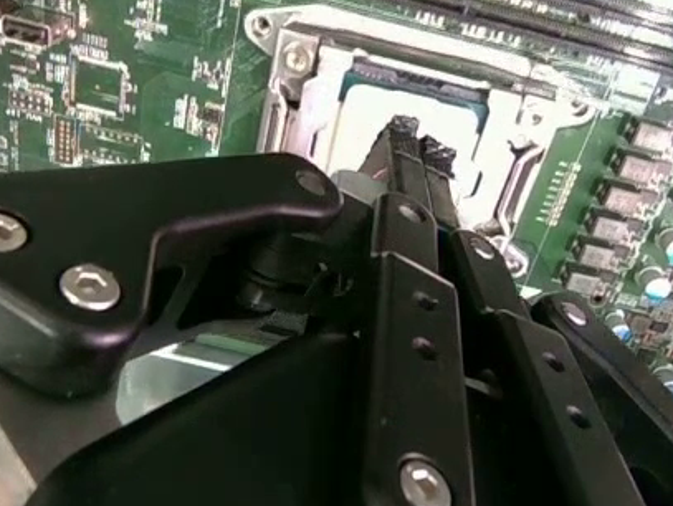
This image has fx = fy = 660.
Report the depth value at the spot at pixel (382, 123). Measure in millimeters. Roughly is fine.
186 mm
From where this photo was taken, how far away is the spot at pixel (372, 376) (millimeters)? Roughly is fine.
75 mm
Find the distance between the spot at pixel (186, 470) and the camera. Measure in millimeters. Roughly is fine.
63 mm
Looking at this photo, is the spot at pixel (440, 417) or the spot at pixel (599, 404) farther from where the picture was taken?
the spot at pixel (599, 404)
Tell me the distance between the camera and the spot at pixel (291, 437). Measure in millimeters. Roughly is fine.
72 mm
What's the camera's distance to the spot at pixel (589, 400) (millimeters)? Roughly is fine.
88 mm
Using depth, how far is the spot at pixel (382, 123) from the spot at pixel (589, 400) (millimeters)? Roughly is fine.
115 mm
